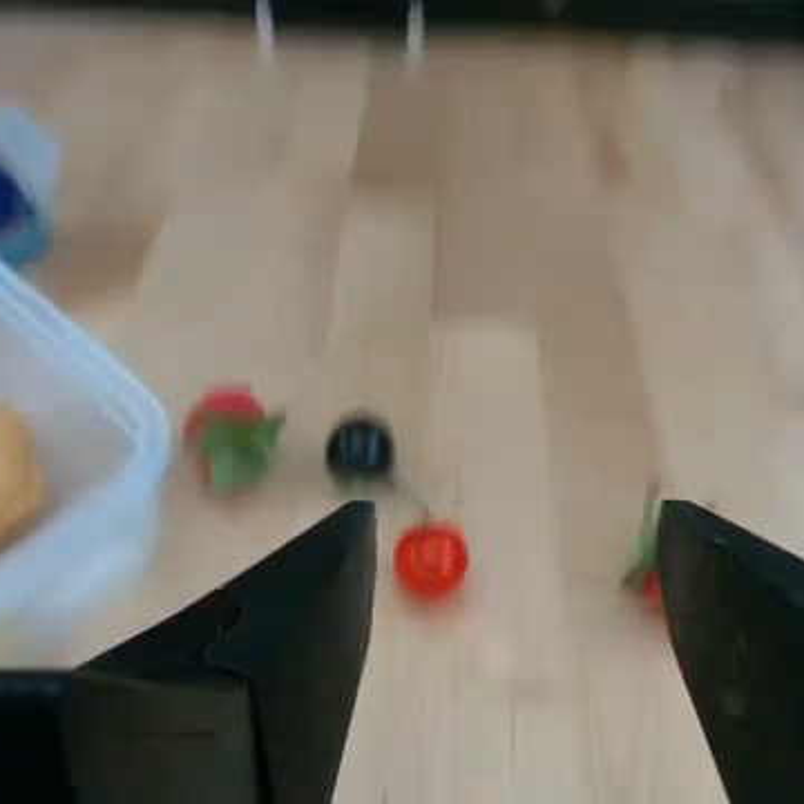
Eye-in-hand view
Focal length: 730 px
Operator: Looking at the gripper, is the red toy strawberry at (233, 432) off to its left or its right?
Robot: left
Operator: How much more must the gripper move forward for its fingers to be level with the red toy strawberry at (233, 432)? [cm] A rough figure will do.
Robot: 14
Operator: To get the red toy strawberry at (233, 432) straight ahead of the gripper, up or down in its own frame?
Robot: down
